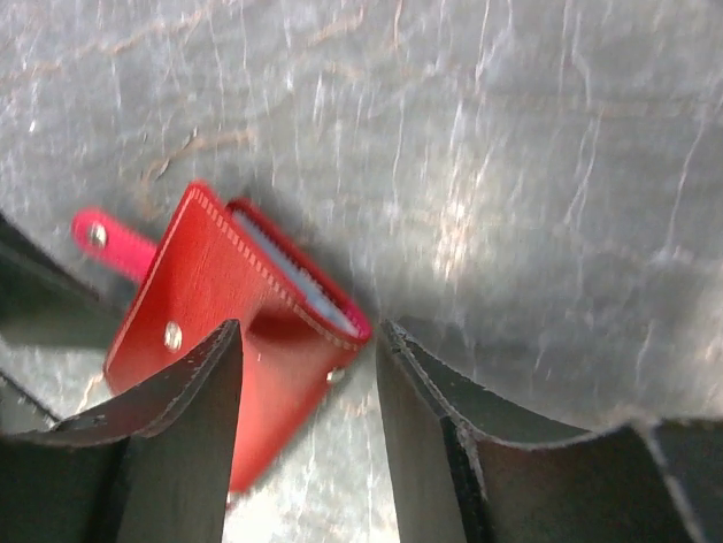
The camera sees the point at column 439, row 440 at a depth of 0.075 m.
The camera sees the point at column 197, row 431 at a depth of 0.087 m.
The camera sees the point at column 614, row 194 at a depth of 0.121 m.
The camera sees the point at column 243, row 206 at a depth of 0.175 m.
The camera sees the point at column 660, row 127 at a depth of 0.115 m.
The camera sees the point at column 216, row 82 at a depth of 0.179 m.
